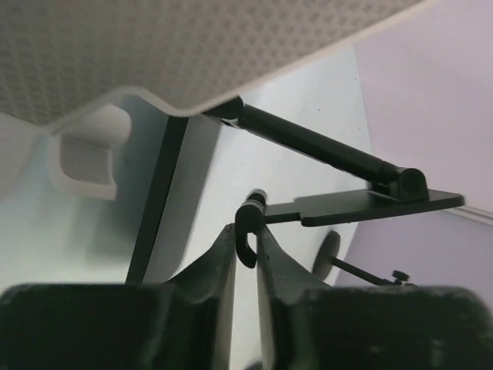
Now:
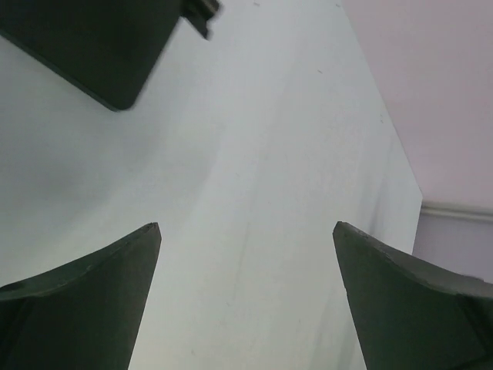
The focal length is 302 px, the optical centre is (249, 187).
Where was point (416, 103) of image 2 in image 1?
[392, 117]
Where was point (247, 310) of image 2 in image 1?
[232, 323]
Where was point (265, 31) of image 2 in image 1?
[280, 97]
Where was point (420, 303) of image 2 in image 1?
on the gripper
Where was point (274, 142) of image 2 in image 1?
[271, 192]
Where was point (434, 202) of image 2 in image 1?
hidden
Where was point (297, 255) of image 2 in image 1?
hidden
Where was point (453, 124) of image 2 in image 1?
[417, 137]
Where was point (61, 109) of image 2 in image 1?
[114, 252]
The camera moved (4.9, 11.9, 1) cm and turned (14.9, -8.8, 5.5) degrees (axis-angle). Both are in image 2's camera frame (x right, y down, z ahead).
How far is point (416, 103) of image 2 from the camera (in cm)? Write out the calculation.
In image 1: (392, 117)
Lens distortion: small
Without the rotation = (392, 117) rotated by (-14.9, 8.8, -5.5) degrees = (444, 178)
Shift in y = 178 - 103 = 75 px
Pixels from centre = 178 - 187 = -9 px
Depth = (focal length × move down - pixels from centre × move ahead) / shift = (302 × 11.9 - (-9) × 1) / 75 = (3593.8 - (-9)) / 75 = 3602.8 / 75 = 48.0 cm
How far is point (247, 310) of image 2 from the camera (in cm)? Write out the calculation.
In image 1: (232, 323)
Lens distortion: small
Without the rotation = (232, 323) rotated by (-14.9, 8.8, -5.5) degrees = (300, 433)
Shift in y = 433 - 310 = 123 px
Pixels from centre = 433 - 187 = 246 px
Depth = (focal length × move down - pixels from centre × move ahead) / shift = (302 × 11.9 - 246 × 1) / 123 = (3593.8 - 246) / 123 = 3347.8 / 123 = 27.2 cm
